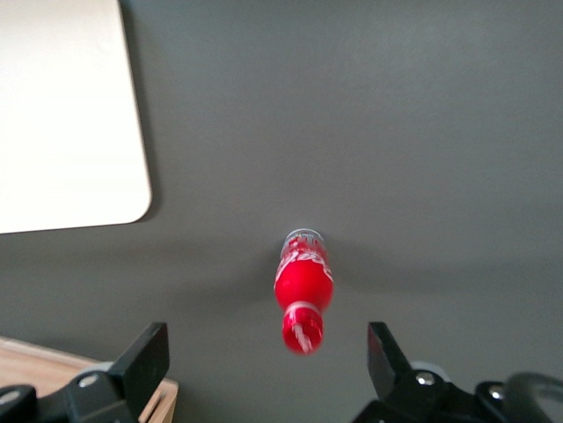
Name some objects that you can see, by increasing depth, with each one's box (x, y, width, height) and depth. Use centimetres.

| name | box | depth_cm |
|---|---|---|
| red bottle | [274, 229, 59, 125] | 24.6 |
| white board | [0, 0, 151, 234] | 37.4 |

